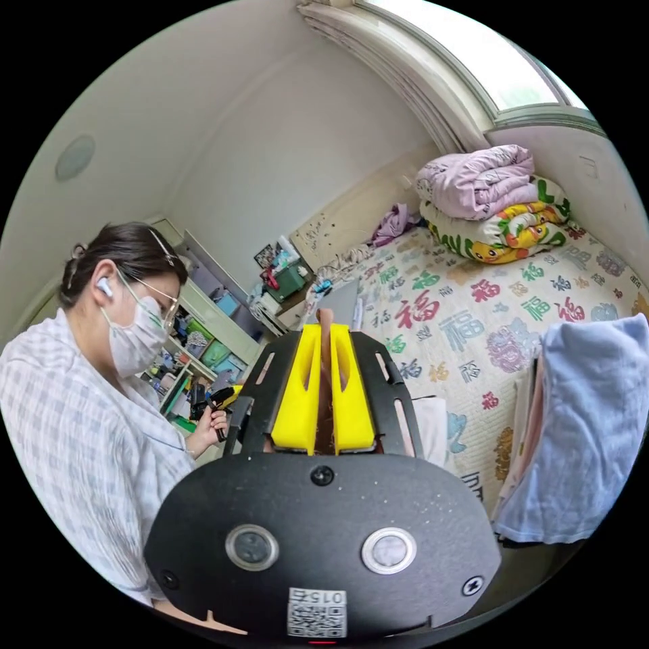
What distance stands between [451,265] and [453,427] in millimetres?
1111

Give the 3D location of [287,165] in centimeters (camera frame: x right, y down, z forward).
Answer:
(-58.6, -252.3, 225.0)

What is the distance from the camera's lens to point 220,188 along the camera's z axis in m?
2.516

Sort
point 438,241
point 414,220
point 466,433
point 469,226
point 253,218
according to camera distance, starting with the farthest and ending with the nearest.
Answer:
point 253,218 → point 414,220 → point 438,241 → point 469,226 → point 466,433

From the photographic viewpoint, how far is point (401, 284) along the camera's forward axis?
142.7 cm

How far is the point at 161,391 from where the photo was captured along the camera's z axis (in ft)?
7.772

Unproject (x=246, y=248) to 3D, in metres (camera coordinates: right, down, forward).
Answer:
(-1.534, -1.586, 3.304)

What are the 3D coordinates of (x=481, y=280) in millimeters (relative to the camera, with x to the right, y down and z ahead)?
(913, -295, 872)

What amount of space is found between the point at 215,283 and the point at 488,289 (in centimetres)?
485.8

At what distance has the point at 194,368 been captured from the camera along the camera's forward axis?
2.991 meters

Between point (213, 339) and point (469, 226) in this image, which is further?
point (213, 339)

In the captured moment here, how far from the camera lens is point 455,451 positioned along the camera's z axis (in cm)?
47.3

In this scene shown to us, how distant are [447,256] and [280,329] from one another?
2.992 m

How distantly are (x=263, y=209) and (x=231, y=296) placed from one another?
214.9cm

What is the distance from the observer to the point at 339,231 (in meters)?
2.726

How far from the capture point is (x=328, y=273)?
2655 millimetres

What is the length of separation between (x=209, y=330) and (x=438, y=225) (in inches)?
156.89

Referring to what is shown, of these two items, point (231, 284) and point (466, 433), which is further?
point (231, 284)

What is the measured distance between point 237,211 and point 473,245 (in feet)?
11.618

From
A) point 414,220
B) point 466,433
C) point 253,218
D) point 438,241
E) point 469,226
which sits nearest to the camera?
point 466,433

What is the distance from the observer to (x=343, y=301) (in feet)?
6.284

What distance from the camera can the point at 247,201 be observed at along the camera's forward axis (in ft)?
8.797

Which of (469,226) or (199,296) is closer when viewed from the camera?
(469,226)
